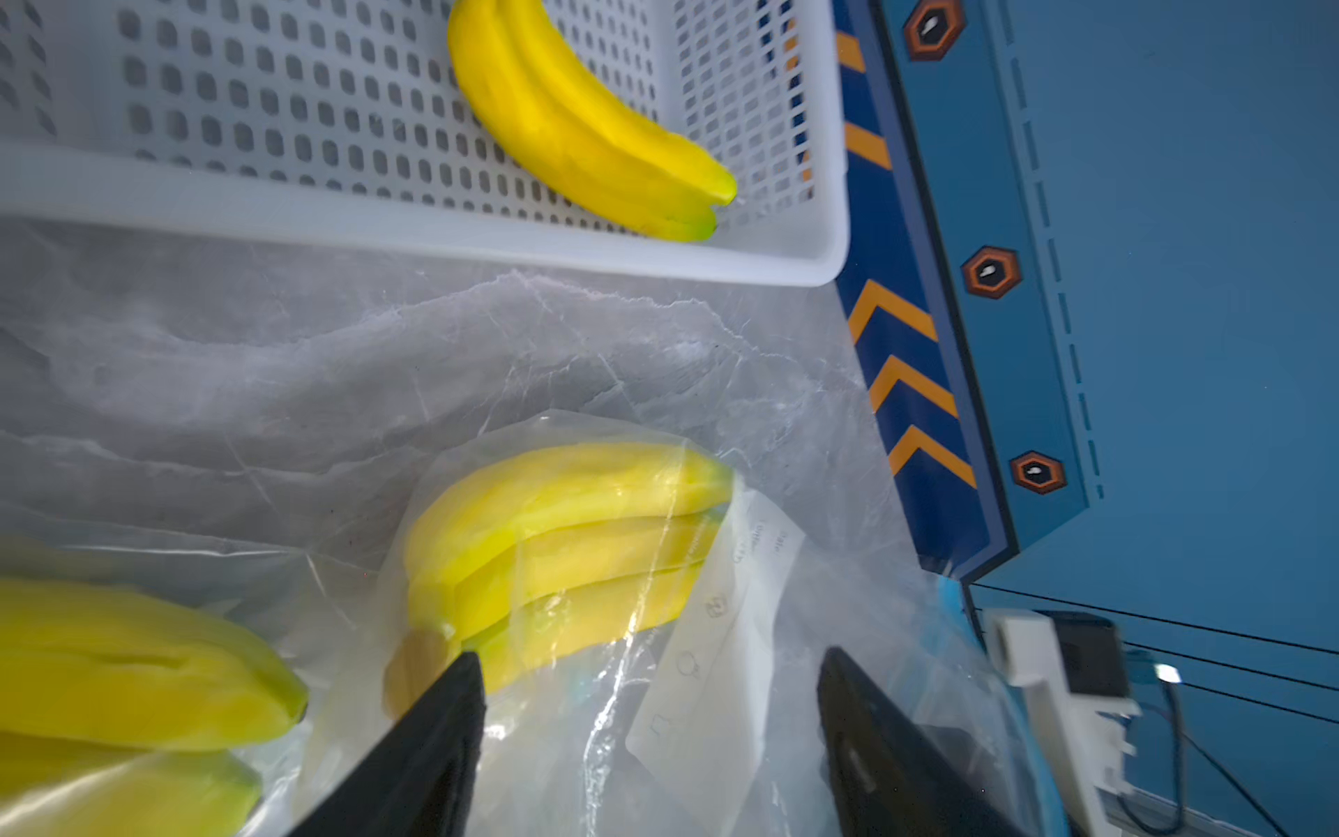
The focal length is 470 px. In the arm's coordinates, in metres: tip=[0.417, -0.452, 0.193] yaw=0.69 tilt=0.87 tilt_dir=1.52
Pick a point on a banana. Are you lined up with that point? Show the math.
Banana: at (123, 669)
Where the gripper would land if lowered straight down: (476, 582)
Gap right in the picture: about -0.094 m
Gap up in the picture: about -0.015 m
Picture right, in the arm's axes = (cos(yaw), sin(yaw)) = (cos(0.69), sin(0.69)) = (0.771, 0.637)
Picture up, in the arm's axes = (-sin(yaw), cos(yaw)) = (-0.637, 0.771)
Move = gap right * picture right + gap up * picture up = -0.094 * (0.771, 0.637) + (-0.015) * (-0.637, 0.771) = (-0.063, -0.071) m
Goal = tip + move = (0.417, -0.452) + (-0.063, -0.071) = (0.354, -0.523) m
Length of the move = sqrt((-0.063)^2 + (-0.071)^2) = 0.095 m
Lined up (within 0.02 m)? 0.095 >= 0.02, so no
